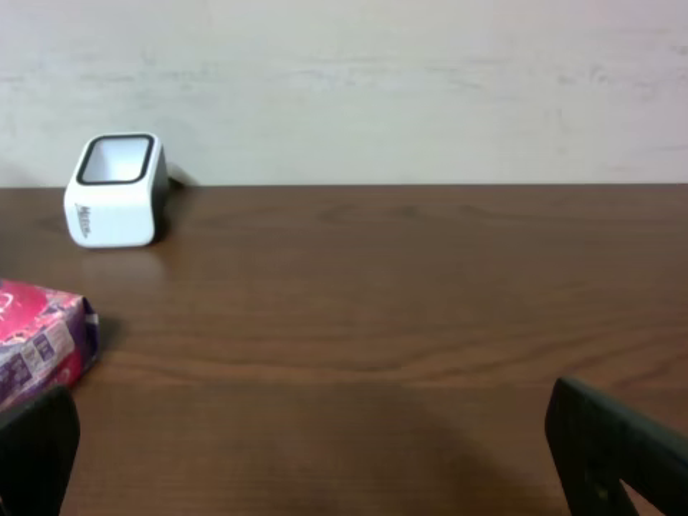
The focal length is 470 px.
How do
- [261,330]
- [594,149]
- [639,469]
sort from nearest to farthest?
[639,469] → [261,330] → [594,149]

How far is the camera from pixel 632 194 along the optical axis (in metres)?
0.60

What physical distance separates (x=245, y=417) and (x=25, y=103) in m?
0.50

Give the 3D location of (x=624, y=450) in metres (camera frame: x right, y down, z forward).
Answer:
(0.044, 0.030, 0.076)

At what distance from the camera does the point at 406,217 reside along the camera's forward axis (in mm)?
539

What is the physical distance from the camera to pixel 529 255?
1.546ft

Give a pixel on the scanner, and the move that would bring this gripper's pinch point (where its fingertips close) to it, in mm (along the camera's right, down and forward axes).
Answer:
(115, 192), offset (-216, -98, 343)

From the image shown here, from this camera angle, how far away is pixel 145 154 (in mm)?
477

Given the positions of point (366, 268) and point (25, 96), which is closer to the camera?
point (366, 268)

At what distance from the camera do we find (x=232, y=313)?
383 millimetres

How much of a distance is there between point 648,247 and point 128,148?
0.55m

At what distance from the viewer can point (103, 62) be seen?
20.22 inches

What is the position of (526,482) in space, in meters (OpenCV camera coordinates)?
(0.099, 0.123, 0.262)

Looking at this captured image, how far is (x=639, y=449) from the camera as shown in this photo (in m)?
0.07

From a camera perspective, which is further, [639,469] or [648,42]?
[648,42]

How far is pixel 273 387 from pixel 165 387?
75mm

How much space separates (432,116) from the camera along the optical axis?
562mm
